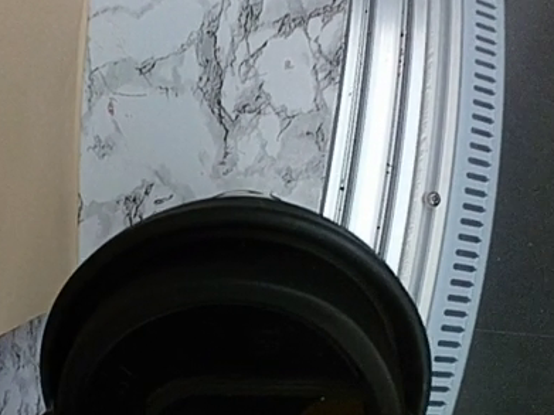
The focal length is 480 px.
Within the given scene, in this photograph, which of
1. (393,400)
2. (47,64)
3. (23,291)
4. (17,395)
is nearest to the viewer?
(393,400)

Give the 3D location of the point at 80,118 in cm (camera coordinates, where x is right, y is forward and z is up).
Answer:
(-12.8, 29.1, 5.8)

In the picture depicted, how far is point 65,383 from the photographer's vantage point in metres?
0.080

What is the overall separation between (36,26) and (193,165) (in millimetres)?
132

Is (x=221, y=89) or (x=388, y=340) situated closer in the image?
(x=388, y=340)

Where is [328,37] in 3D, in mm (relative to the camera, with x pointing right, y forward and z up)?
(37, 312, 115)

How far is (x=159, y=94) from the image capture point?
0.979 feet

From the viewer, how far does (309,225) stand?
8.9 cm

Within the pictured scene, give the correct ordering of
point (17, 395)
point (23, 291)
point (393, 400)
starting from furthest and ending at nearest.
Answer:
point (17, 395) > point (23, 291) > point (393, 400)

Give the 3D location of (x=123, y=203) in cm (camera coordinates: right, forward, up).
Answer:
(-9.7, 29.3, 0.2)

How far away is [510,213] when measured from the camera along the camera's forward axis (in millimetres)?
325

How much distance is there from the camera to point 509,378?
0.320 meters

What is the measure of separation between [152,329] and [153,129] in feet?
0.772

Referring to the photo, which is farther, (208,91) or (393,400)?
(208,91)

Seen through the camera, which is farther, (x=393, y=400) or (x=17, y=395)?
(x=17, y=395)

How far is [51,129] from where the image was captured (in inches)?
9.34

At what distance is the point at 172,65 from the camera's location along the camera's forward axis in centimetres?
30.0

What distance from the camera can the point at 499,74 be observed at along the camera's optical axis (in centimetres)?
33.0

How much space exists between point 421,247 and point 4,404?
0.309 metres

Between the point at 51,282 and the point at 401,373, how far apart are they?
0.204 meters

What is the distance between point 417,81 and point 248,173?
13.6 centimetres

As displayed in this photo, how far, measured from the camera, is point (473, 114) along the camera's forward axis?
326 mm

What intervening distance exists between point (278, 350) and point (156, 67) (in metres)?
0.259
